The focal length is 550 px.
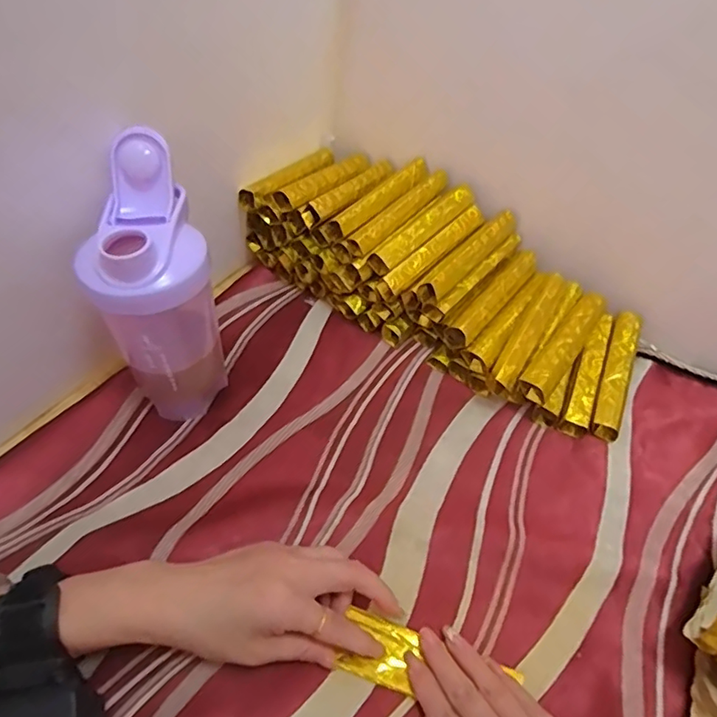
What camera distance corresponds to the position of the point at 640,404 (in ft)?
1.61

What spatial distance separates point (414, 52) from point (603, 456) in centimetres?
44.7

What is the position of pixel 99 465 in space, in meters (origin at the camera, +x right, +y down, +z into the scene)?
(-0.205, 0.084, 0.433)

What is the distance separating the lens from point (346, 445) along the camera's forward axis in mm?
455

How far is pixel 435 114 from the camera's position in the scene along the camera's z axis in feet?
2.08

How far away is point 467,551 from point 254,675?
164 mm

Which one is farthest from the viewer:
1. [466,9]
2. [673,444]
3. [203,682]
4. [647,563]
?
[466,9]

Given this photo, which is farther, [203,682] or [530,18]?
[530,18]

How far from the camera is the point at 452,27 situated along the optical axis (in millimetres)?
564

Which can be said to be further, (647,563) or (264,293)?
(264,293)

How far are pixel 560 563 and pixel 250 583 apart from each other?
217 mm

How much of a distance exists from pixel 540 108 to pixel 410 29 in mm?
179

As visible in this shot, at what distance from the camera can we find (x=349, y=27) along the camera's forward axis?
1.752 feet

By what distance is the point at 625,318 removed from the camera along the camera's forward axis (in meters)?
0.51

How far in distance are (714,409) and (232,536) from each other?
0.42 m

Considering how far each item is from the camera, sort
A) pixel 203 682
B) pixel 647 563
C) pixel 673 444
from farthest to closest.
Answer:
pixel 673 444 > pixel 647 563 > pixel 203 682

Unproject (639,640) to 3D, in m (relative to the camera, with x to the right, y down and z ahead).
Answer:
(0.181, 0.182, 0.352)

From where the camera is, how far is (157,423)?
464 mm

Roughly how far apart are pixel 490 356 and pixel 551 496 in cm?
12.3

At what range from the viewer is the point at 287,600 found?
1.051 ft

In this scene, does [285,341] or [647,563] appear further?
[285,341]

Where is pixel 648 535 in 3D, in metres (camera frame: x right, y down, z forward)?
(0.214, 0.131, 0.404)

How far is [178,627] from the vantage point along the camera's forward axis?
0.31 meters
